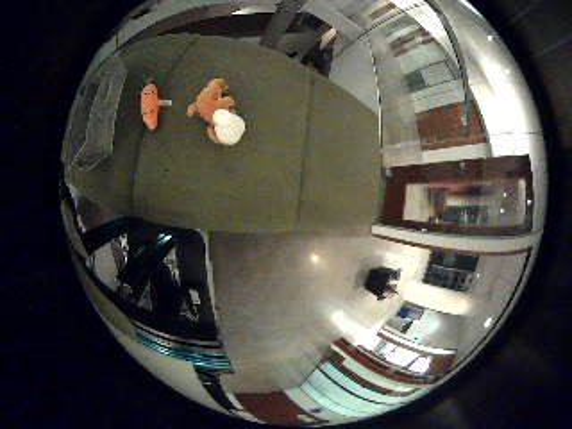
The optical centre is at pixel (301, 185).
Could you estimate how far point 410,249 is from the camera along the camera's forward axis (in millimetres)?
2339

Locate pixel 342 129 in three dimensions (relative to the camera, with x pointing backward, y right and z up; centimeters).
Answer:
(-61.0, 19.6, 25.6)

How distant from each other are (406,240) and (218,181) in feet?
5.571

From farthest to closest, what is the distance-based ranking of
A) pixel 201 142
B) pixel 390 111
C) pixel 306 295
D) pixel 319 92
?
1. pixel 390 111
2. pixel 306 295
3. pixel 319 92
4. pixel 201 142

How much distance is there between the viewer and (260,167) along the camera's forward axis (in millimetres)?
413

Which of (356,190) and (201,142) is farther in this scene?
(356,190)

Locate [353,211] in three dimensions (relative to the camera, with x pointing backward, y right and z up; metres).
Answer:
(-0.637, 0.256, -0.149)

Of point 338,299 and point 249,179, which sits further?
point 338,299

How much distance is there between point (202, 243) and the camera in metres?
0.397

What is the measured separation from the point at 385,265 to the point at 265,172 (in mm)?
2424

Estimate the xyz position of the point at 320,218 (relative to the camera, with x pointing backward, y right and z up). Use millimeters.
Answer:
(-534, 77, -151)

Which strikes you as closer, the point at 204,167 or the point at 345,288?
the point at 204,167

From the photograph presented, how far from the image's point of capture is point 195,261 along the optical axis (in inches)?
14.61

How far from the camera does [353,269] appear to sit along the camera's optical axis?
1316 millimetres

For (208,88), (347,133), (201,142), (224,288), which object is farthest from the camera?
(224,288)

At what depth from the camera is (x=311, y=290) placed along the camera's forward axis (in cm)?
103.1

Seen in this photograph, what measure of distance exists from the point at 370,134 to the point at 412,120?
131.5 cm

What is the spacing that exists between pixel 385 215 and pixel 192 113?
1.989 m

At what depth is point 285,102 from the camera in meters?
0.460

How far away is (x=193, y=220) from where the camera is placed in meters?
0.308

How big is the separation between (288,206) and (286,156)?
17.5 cm

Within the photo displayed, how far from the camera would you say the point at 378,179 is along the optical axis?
0.767 meters

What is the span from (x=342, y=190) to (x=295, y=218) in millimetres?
258
